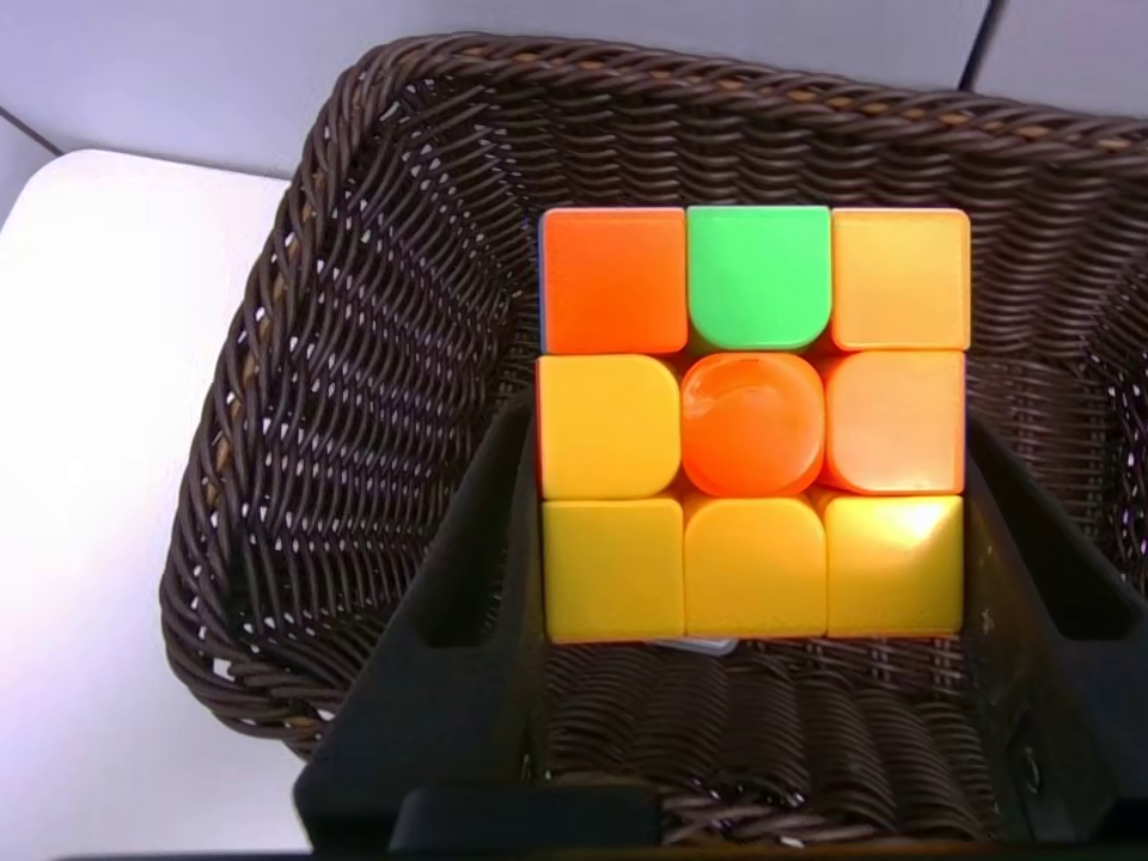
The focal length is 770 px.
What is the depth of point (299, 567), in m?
0.22
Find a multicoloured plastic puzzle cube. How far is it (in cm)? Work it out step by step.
Location: (753, 426)
Edge pixels: (753, 207), (753, 636)
Size in the image = 636 - 207 = 429 px
True size ≈ 6.1 cm
Depth = focal length * true size / size in the image = 770 * 6.1 / 429 = 10.9 cm
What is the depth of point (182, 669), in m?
0.19
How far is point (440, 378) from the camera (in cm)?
27.9
